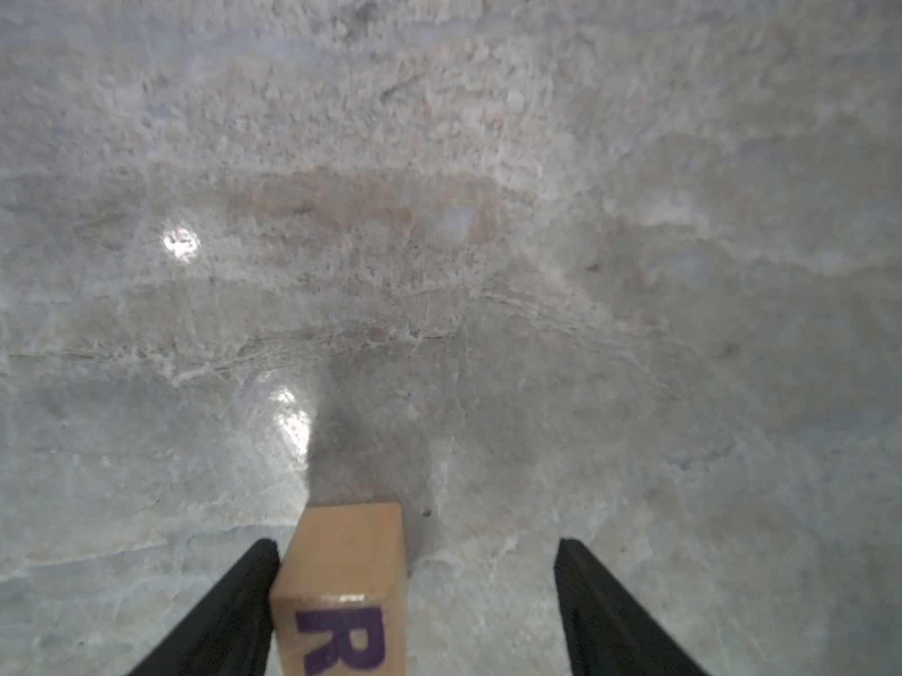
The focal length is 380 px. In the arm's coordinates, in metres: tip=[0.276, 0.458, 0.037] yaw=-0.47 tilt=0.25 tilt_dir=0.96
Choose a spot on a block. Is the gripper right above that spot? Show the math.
Block: pixel (340, 584)
Going straight down, the gripper lands at: (425, 509)
Gap right in the picture ≈ -0.020 m
Gap up in the picture ≈ 0.000 m
Picture right, in the arm's axes = (cos(yaw), sin(yaw)) = (cos(-0.47), sin(-0.47)) = (0.892, -0.453)
Picture up, in the arm's axes = (-sin(yaw), cos(yaw)) = (0.453, 0.892)
Move = gap right · picture right + gap up · picture up = -0.020 · (0.892, -0.453) + 0.000 · (0.453, 0.892) = (-0.018, 0.009) m
New position = tip + move = (0.276, 0.458) + (-0.018, 0.009) = (0.258, 0.467) m
Distance to move = √((-0.018)² + 0.009²) = 0.02012 m
Lined up (within 0.02 m)? 0.02012 ≥ 0.02, so no
